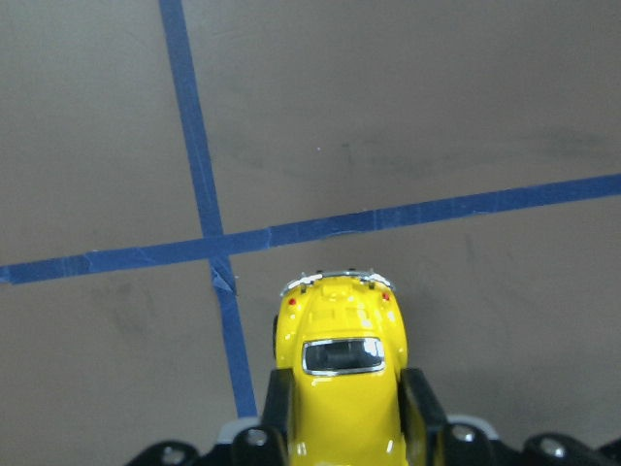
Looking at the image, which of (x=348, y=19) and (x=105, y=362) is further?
(x=105, y=362)

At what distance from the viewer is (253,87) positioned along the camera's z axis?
0.20 m

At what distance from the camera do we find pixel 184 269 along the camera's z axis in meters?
0.22

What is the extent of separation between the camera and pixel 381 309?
157 mm

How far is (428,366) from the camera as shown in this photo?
0.735 feet

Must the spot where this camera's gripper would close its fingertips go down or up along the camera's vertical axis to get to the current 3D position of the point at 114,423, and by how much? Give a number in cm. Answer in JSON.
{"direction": "down", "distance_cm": 4.0}

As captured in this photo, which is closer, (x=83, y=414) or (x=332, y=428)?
(x=332, y=428)

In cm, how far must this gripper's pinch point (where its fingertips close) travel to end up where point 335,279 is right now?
4.2

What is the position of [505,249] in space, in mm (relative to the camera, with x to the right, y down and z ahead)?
(90, 9, 215)

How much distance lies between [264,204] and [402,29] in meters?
0.10

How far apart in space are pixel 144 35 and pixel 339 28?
8.8 cm

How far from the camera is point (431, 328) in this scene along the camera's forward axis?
0.22 meters

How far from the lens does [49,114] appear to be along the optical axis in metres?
0.21

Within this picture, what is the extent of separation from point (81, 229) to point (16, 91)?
0.227ft

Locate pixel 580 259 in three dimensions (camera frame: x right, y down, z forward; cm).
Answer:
(12.7, 1.4, 21.5)

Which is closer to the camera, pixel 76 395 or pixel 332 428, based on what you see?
pixel 332 428

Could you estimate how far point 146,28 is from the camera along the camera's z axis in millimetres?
201

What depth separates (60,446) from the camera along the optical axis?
0.761 feet

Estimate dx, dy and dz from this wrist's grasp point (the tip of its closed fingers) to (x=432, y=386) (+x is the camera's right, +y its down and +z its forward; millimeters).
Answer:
(47, 19, 66)

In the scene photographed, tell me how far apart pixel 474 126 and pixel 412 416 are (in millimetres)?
133

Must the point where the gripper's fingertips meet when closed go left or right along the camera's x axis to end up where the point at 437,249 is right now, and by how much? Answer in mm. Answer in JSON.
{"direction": "right", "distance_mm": 47}

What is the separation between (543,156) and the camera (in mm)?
208

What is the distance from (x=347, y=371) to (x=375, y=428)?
0.067ft

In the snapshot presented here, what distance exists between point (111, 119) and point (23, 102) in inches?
1.62

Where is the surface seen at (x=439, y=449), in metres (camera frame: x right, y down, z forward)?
(0.031, 0.055, 0.113)

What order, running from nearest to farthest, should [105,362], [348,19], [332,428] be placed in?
1. [332,428]
2. [348,19]
3. [105,362]

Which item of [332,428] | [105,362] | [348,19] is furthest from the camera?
[105,362]
